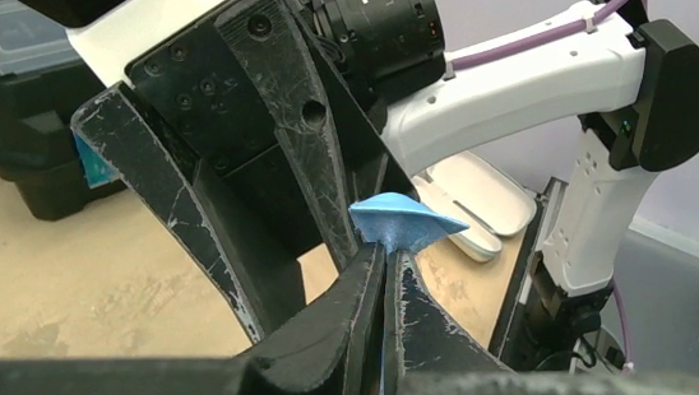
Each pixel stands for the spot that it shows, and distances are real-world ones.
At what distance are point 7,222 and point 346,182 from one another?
0.658 metres

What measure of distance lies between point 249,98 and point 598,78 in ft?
0.761

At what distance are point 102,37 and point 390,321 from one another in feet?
0.536

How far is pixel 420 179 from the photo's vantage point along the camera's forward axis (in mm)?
844

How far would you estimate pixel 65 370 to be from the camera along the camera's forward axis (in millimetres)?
37

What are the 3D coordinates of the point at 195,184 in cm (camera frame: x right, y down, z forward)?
(-5.1, -0.5, 19.2)

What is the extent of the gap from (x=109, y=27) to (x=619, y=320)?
71.5 centimetres

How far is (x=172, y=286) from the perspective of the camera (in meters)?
0.677

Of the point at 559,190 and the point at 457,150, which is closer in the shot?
the point at 457,150

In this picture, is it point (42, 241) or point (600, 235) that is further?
point (42, 241)

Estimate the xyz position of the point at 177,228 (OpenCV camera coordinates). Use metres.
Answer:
(-0.056, 0.010, 0.191)

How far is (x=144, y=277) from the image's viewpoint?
68.0cm

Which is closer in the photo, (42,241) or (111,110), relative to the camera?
(111,110)

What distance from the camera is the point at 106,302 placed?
0.653 metres

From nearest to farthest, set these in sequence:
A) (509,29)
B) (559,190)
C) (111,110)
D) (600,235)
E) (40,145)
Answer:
1. (111,110)
2. (600,235)
3. (40,145)
4. (509,29)
5. (559,190)

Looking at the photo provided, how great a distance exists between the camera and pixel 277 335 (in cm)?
9.0

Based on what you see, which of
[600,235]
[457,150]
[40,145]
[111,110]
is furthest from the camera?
[40,145]

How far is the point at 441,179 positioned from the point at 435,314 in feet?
2.496

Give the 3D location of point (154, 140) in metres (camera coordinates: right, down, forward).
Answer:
(-0.065, -0.019, 0.193)

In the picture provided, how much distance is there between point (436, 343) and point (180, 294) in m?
0.629

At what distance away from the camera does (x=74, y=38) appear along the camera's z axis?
204mm

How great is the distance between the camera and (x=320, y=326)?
0.298ft

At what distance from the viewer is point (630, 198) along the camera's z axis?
43.9 centimetres
